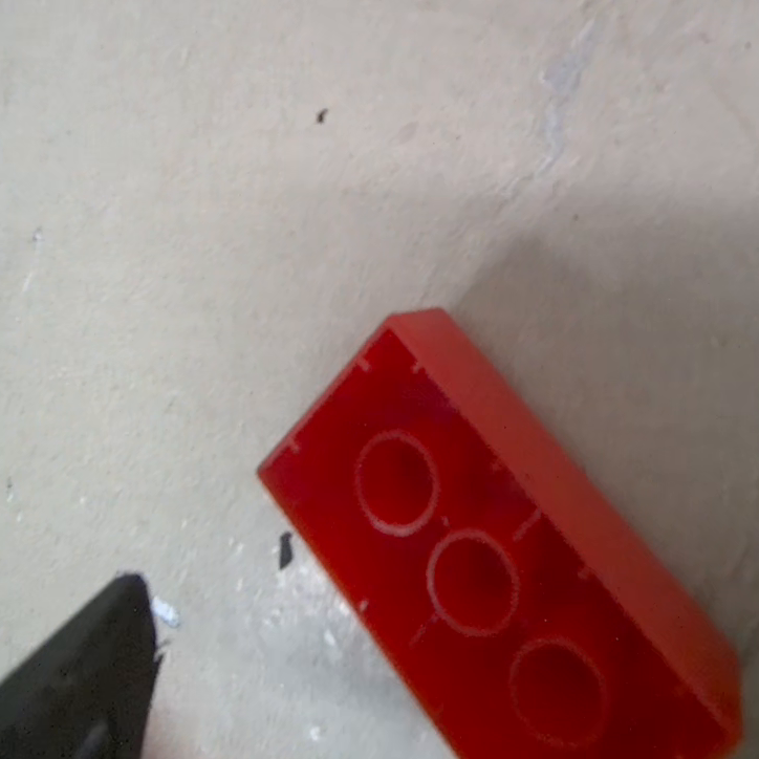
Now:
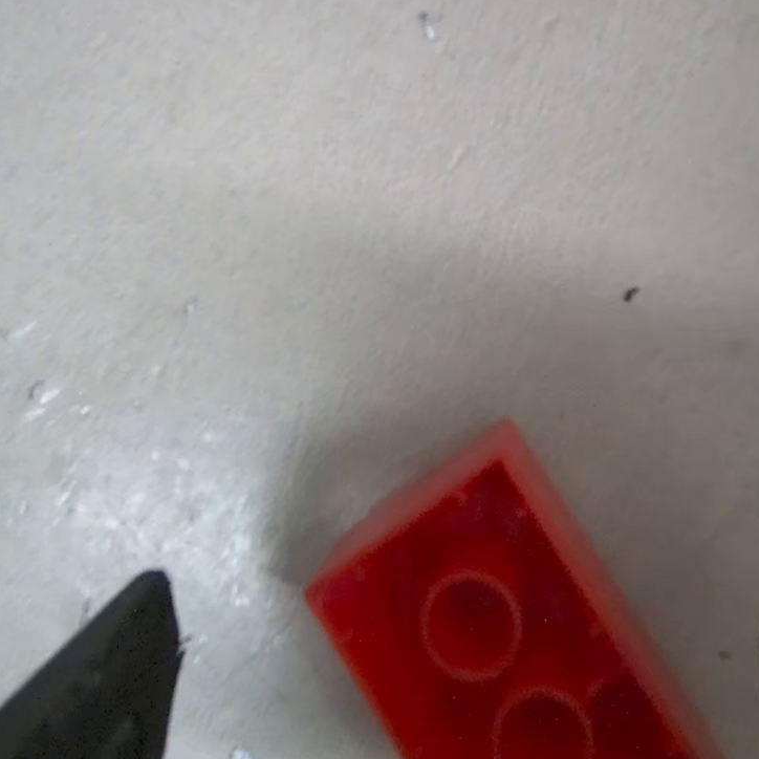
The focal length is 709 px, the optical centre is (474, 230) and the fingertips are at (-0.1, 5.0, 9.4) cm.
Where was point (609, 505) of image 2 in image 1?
[339, 297]
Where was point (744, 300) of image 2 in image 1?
[406, 89]
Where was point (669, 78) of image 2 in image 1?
out of view
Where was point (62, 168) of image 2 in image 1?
out of view
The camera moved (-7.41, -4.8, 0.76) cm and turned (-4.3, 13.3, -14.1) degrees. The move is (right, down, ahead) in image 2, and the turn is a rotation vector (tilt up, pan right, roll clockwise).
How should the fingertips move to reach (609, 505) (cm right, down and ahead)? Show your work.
Same point in image 1: (339, 297)
Lens distortion: small
Corrected for the turn = (339, 297) rotated by (4.3, -13.3, 14.1) degrees = (153, 188)
Parallax in x = 153 - 609 = -456 px
Pixels from centre = 153 - 474 = -321 px
Depth = (focal length × move right - pixels from centre × move ahead) / parallax = (709 × (-7.41) - (-321) × 0.76) / (-456) = (-5253.69 - (-243.96)) / (-456) = -5009.73 / (-456) = 11.0 cm
Right of the camera ≈ 2.1 cm
Down from the camera ≈ 4.0 cm
From the fingertips = (right, down, depth) - fingertips = (2.1, 4.0, 11.0) - (-0.1, 5.0, 9.4) = (2.2, -1.0, 1.6) cm
Would closing now pinch that exact spot? no
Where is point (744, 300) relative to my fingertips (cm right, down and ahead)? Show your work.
Same point in image 1: (406, 89)
Lens distortion: small
Corrected for the turn = (406, 89) rotated by (4.3, -13.3, 14.1) degrees = (278, -9)
Parallax in x = 278 - 744 = -466 px
Pixels from centre = 278 - 474 = -196 px
Depth = (focal length × move right - pixels from centre × move ahead) / parallax = (709 × (-7.41) - (-196) × 0.76) / (-466) = (-5253.69 - (-148.96)) / (-466) = -5104.73 / (-466) = 11.0 cm
Right of the camera = (x - centre x) × depth / focal length = (744 - 474) × 11.0 / 709 = 4.2 cm
Down from the camera = (y - centre y) × depth / focal length = (300 - 230) × 11.0 / 709 = 1.1 cm
From the fingertips = (right, down, depth) - fingertips = (4.2, 1.1, 11.0) - (-0.1, 5.0, 9.4) = (4.3, -3.9, 1.6) cm
Would closing now pinch that exact spot? no
